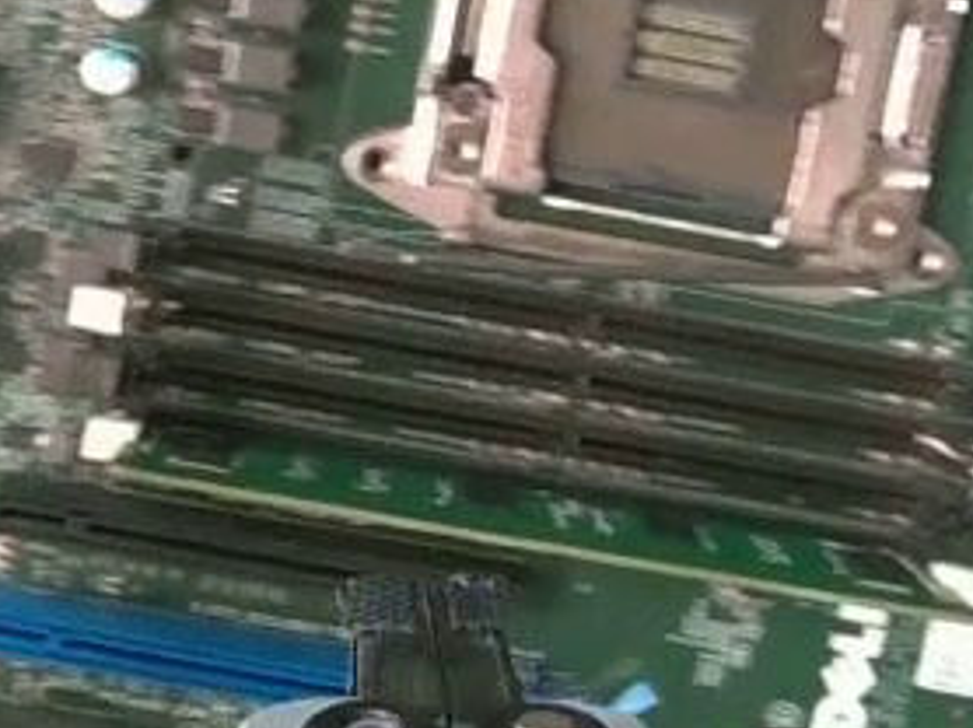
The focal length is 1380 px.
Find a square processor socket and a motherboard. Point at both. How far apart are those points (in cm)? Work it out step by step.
Square processor socket: at (694, 33), depth ≈ 22.7 cm
Motherboard: at (586, 33), depth ≈ 22.7 cm
Difference across the image ≈ 1.8 cm
Depth difference = 22.7 - 22.7 = 0.0 cm
Distance = √(difference across the image² + depth difference²) = √(1.8² + 0.0²) = 1.8 cm
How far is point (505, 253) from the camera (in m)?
0.23
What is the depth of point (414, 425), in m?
0.23
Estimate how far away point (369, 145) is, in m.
0.23
